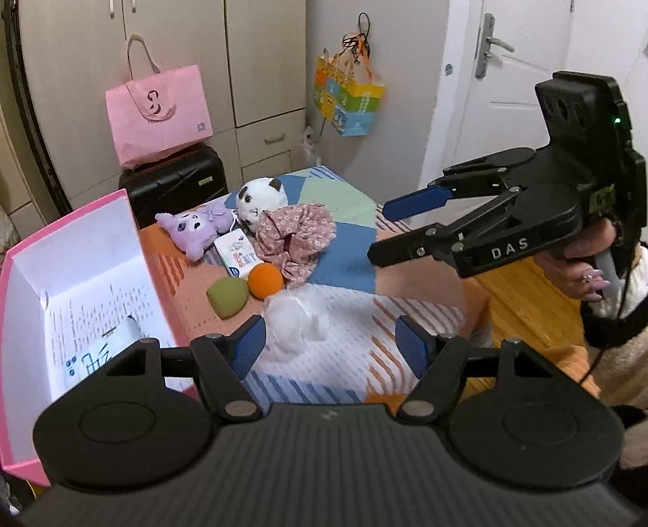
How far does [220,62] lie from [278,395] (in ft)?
3.40

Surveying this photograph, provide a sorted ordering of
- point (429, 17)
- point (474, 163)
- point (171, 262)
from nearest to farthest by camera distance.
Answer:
point (474, 163), point (171, 262), point (429, 17)

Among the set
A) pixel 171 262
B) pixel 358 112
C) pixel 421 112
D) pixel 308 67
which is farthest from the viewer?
pixel 308 67

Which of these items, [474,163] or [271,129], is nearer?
[474,163]

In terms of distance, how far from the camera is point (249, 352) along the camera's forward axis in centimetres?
11.7

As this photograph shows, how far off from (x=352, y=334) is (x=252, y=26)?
1.07 m

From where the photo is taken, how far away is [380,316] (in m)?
0.32

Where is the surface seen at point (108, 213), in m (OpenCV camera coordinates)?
(-0.274, -0.047, 0.305)

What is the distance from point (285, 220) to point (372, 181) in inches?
32.55

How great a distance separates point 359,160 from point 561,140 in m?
0.99

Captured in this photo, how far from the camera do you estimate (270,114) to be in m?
1.12

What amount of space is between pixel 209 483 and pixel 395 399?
0.847ft

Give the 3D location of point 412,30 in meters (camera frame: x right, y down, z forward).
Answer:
(0.235, -0.613, 0.651)

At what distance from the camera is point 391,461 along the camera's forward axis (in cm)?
4.5

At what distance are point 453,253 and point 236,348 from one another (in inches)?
4.37

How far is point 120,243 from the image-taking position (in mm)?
336

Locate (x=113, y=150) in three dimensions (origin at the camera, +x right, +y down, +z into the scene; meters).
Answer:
(-0.702, -0.331, 0.769)

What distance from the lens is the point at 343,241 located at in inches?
16.05

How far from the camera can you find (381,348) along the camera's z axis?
0.29m

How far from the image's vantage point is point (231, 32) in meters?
0.80

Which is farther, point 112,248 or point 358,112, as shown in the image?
point 358,112

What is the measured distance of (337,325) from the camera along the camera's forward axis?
0.32m
